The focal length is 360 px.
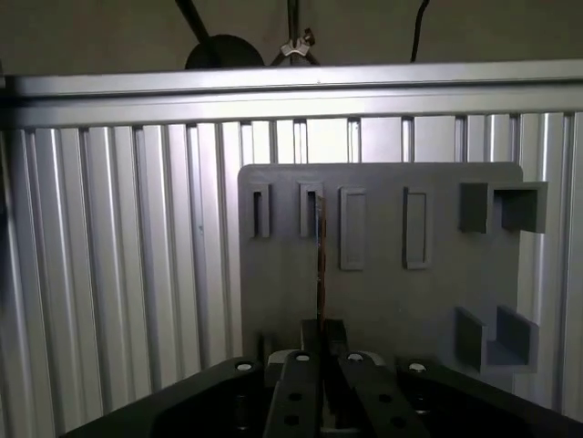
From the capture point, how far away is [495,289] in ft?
0.872

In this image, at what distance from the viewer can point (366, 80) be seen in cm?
25.8

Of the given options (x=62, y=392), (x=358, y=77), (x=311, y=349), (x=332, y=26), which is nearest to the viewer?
(x=311, y=349)

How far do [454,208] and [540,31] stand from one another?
48.13 inches

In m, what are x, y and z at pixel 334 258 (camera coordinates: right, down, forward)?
(0.031, 0.026, 0.260)

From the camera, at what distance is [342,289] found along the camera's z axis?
0.264m

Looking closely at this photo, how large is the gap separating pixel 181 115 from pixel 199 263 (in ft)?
0.360

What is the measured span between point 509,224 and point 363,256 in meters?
0.105

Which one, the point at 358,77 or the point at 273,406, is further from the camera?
the point at 358,77

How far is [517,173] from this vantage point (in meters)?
0.258

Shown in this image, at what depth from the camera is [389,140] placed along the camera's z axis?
0.859 feet

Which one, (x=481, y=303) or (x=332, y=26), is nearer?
(x=481, y=303)

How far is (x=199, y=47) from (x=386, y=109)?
3.058 feet

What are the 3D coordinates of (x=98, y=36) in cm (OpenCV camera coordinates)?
(-60.9, -58.8, 112.2)

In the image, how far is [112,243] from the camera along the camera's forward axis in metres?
0.270

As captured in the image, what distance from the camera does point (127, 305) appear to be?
10.82 inches

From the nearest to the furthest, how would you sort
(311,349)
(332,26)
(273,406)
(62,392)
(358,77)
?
1. (273,406)
2. (311,349)
3. (358,77)
4. (62,392)
5. (332,26)

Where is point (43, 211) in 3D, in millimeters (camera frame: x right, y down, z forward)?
(-187, -9, 268)

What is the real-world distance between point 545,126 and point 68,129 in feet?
1.148

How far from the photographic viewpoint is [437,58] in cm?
111.2

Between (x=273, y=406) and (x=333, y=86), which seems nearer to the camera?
(x=273, y=406)

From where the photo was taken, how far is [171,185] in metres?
0.267

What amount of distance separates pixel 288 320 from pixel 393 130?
15.9cm
